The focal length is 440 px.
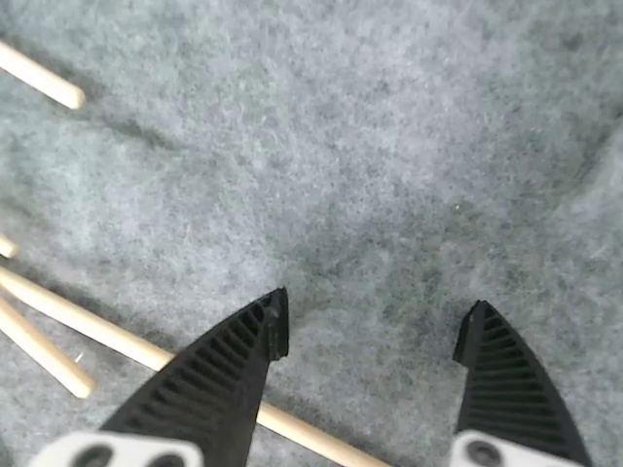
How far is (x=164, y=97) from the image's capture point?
0.12 metres

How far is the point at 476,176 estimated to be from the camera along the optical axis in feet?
0.40

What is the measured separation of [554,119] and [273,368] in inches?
4.15

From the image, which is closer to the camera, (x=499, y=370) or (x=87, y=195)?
(x=499, y=370)

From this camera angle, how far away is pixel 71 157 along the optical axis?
12.1 centimetres

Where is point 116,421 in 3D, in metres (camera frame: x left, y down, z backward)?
(0.036, 0.033, -0.077)

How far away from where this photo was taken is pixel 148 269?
12.5cm

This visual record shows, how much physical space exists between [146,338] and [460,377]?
92 mm

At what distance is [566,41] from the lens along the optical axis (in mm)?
118

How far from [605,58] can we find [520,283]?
2.56 inches

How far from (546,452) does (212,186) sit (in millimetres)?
98

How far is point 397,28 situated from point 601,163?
6.7cm

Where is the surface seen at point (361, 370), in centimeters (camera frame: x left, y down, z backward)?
(-1.2, 4.0, -12.8)

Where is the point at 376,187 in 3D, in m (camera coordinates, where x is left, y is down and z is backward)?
(-0.016, -0.013, -0.123)

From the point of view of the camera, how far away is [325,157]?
0.12 m

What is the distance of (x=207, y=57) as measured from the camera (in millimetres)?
120

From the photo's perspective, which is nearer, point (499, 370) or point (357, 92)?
point (499, 370)

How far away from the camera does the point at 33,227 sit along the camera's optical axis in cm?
12.5

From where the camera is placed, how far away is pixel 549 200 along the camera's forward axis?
122 mm

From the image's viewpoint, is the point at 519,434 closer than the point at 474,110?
Yes

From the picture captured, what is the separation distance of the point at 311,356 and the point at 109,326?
2.27 inches
